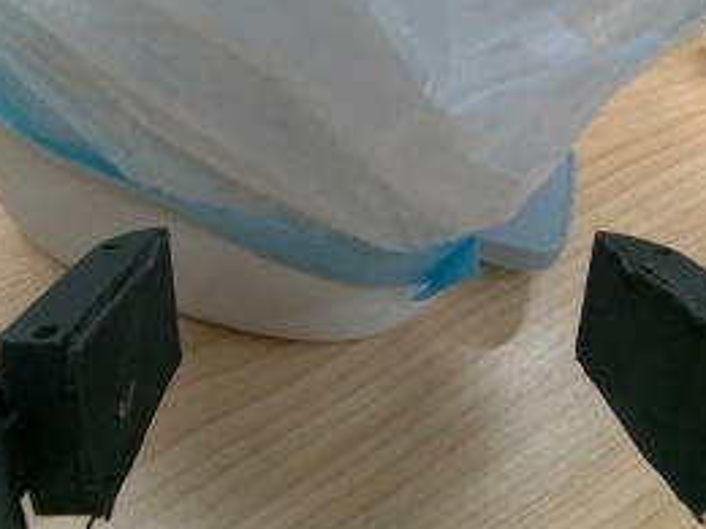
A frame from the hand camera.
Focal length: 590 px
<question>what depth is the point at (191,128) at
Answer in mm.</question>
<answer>Approx. 110 mm</answer>
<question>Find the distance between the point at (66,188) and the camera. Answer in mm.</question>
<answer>Approx. 159 mm</answer>
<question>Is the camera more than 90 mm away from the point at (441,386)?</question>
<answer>Yep</answer>
